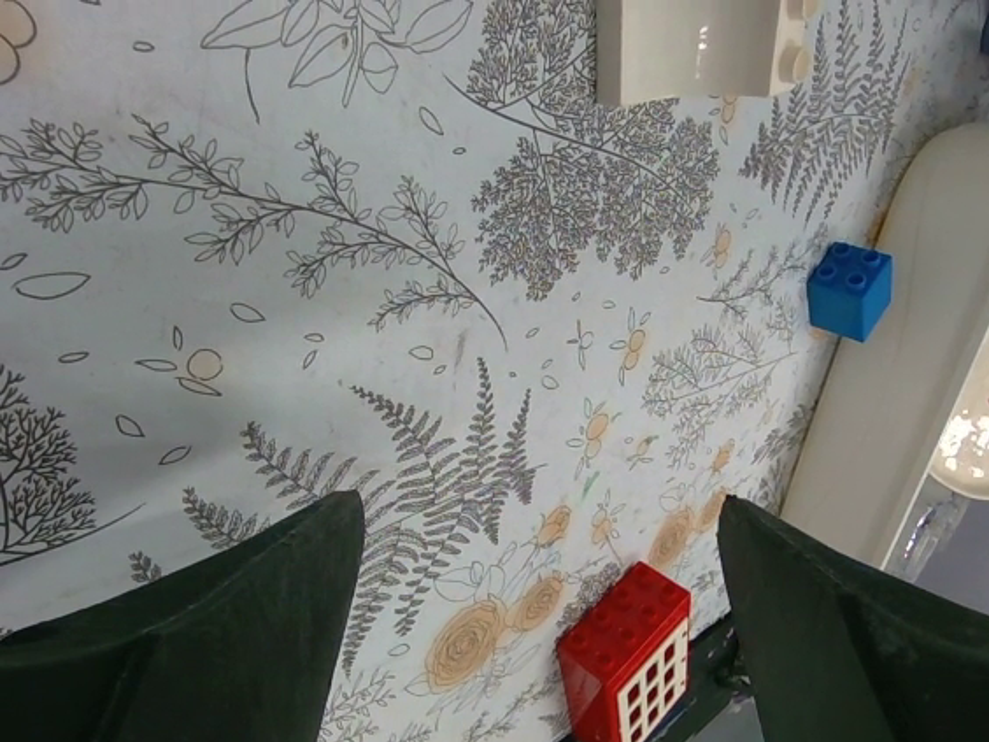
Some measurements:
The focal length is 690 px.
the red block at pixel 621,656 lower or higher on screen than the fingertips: lower
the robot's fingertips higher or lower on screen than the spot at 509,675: higher
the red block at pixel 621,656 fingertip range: 187 mm
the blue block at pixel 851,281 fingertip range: 276 mm
